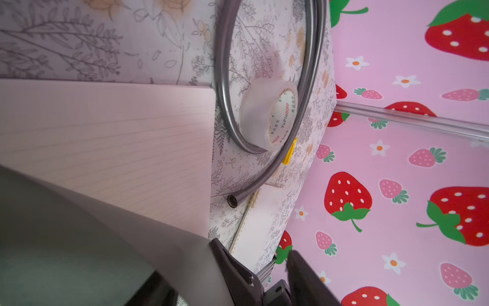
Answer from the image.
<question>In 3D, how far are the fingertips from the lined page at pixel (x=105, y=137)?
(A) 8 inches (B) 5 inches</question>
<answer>(B) 5 inches</answer>
